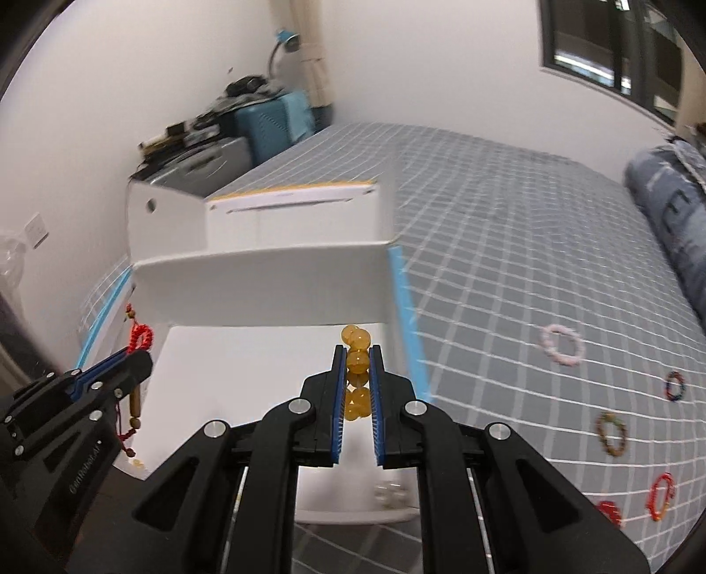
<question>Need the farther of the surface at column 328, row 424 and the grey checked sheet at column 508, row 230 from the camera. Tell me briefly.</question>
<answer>the grey checked sheet at column 508, row 230</answer>
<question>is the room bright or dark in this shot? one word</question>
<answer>Bright</answer>
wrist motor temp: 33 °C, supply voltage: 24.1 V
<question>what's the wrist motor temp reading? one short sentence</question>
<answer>The wrist motor temp is 33 °C.</answer>
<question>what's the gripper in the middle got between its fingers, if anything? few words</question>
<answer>A string of yellow beads</answer>
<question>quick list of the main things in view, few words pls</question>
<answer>Black grippers, open white box, bead bracelets, grey checked sheet, window</answer>
